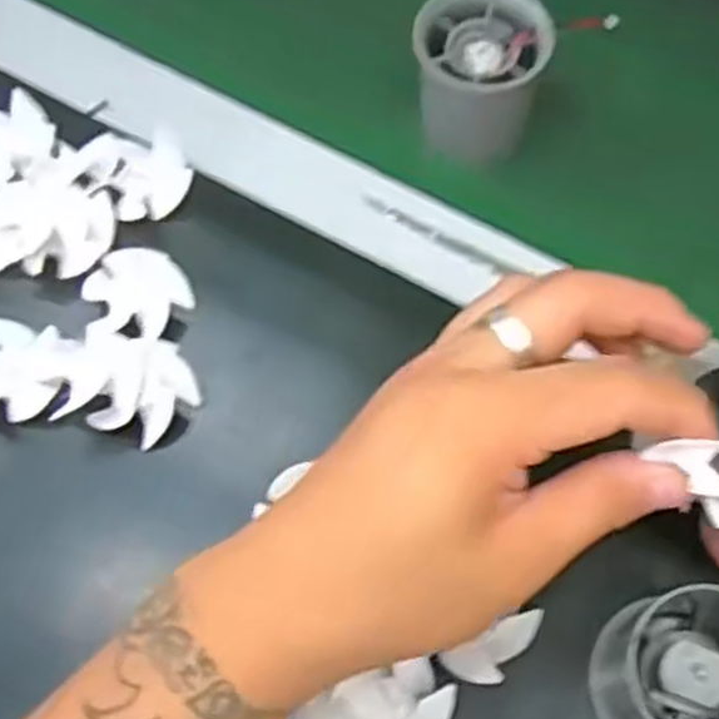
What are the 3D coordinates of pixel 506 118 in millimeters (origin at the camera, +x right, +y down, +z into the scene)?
(66, -107, 402)

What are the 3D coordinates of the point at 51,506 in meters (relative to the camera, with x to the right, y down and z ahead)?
(-0.135, 0.066, 0.410)

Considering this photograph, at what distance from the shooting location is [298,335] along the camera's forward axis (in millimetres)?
381

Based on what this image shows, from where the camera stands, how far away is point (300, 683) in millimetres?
248

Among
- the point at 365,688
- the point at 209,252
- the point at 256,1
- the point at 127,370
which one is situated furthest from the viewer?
the point at 256,1

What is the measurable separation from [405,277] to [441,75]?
0.274 ft

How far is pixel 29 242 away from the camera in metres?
0.383

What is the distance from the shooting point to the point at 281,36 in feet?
1.631

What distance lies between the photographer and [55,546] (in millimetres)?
415

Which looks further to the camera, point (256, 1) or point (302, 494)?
point (256, 1)

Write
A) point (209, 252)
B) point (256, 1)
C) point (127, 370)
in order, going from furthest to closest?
point (256, 1)
point (209, 252)
point (127, 370)

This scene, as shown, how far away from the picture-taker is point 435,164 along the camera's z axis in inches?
16.38

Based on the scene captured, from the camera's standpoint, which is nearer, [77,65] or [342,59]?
[77,65]

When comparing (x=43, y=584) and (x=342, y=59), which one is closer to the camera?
(x=43, y=584)

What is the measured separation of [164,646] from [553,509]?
11.3 cm

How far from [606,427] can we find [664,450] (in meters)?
0.028

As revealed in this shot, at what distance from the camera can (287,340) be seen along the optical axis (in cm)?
38.1

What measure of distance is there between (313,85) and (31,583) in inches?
11.61

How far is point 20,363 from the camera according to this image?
0.364 metres

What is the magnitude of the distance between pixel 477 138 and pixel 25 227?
0.643 ft

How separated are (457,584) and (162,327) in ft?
0.625

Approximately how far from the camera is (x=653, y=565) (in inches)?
12.62

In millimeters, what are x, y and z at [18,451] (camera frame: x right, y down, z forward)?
(-144, 40, 395)
